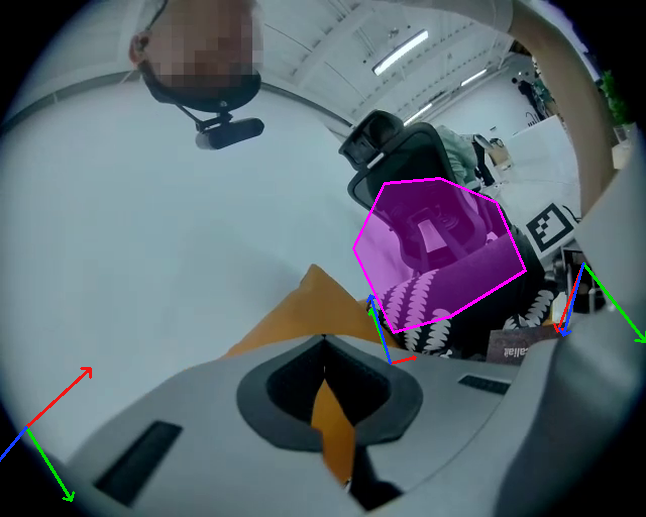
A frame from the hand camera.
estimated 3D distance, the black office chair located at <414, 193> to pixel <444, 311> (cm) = 53.4
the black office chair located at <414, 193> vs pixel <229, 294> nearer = pixel <229, 294>
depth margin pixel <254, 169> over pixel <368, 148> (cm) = 8.3
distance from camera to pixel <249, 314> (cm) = 39.0
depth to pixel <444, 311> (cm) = 28.2
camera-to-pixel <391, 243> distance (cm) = 116.2
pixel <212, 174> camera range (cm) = 47.2
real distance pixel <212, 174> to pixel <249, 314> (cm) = 54.4
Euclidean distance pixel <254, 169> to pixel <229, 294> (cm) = 57.2
